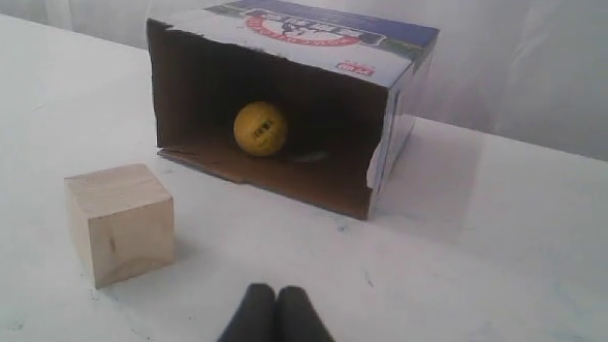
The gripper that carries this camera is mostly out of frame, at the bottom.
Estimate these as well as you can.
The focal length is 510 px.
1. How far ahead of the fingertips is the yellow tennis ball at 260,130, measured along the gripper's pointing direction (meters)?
0.408 meters
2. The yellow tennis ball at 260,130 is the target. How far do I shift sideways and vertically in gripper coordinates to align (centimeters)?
left by 1.1 centimeters; down by 5.4 centimeters
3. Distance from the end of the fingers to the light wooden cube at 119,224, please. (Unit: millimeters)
257 millimeters
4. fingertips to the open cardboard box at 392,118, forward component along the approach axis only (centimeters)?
33.5 centimeters
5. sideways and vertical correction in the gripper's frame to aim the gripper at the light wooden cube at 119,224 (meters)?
left by 0.106 meters; down by 0.075 meters
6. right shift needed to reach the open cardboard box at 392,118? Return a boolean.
true
